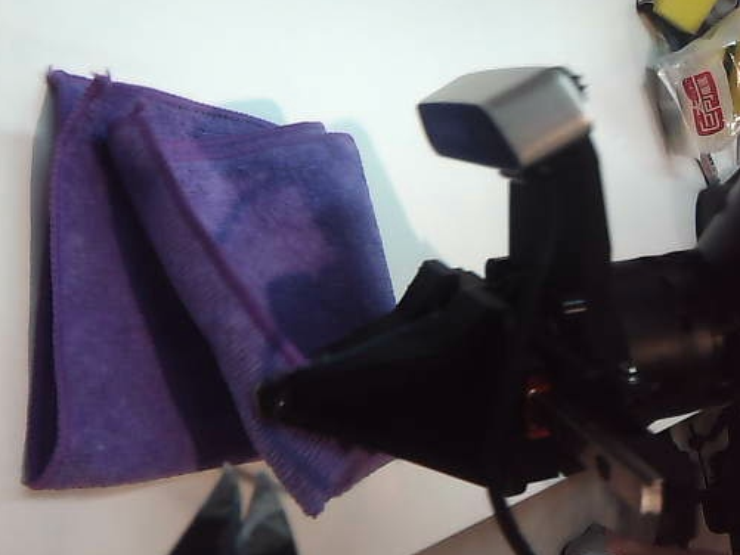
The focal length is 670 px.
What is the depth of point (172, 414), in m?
0.253
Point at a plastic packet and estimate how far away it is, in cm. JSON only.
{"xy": [715, 80], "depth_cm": 71.8}
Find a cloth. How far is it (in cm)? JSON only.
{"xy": [213, 239], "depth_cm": 25.2}
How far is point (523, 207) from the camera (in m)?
0.234
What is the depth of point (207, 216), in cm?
26.0
